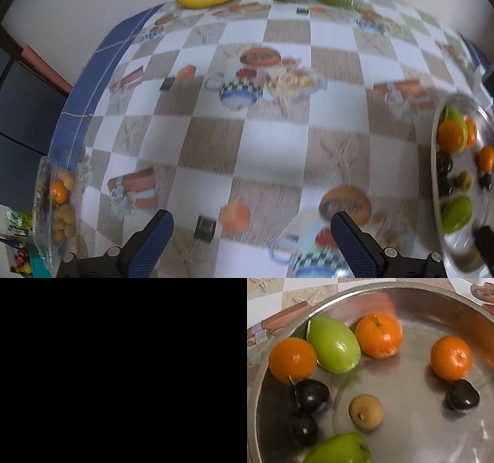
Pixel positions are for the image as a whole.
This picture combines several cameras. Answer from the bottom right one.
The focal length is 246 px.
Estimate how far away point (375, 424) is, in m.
0.18
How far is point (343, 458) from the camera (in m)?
0.16
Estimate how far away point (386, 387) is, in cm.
20.8
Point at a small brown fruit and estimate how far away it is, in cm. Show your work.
Position in the image: (365, 411)
Edges: (358, 395), (375, 429)
Size in pixels = sqrt((375 - 358)^2 + (429 - 395)^2) = 38 px
Actual size ≈ 2.9 cm
Depth = focal length * actual size / size in pixels = 246 * 2.9 / 38 = 18.8 cm
